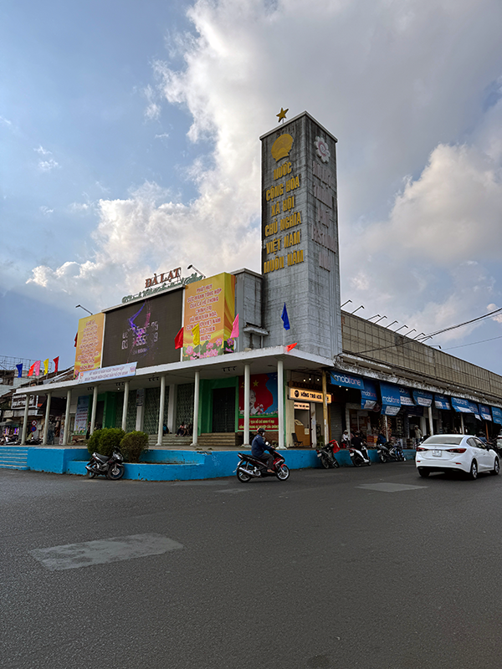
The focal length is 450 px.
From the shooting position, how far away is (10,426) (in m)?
55.2

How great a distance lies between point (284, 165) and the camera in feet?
93.1

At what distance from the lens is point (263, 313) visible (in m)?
27.2

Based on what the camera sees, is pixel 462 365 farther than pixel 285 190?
Yes

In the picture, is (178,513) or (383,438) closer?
(178,513)

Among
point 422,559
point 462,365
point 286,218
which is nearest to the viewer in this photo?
point 422,559

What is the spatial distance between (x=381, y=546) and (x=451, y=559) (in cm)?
81

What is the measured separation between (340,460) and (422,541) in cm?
1516

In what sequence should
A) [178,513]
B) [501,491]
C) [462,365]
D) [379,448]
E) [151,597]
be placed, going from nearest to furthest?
[151,597]
[178,513]
[501,491]
[379,448]
[462,365]

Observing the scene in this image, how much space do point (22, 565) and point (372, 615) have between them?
3645 mm

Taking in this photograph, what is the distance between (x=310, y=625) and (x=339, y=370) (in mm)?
19688

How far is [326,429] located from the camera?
71.3ft

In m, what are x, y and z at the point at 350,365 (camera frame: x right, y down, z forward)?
(5.17, 1.62, 23.30)

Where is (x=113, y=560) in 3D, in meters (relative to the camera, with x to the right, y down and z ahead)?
(-1.52, 2.51, 4.99)

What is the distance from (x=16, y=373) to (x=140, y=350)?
55.8 m

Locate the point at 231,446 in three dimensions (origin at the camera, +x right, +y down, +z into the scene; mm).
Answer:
(-1021, 5797, 23391)

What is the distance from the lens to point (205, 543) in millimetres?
5715

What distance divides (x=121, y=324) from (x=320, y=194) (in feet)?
53.7

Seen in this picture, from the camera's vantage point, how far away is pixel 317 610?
3.60 metres

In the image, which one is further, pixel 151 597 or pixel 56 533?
pixel 56 533

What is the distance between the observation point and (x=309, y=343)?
24844mm

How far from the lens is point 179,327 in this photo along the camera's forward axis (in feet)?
92.2

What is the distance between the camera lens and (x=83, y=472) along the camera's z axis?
17047mm
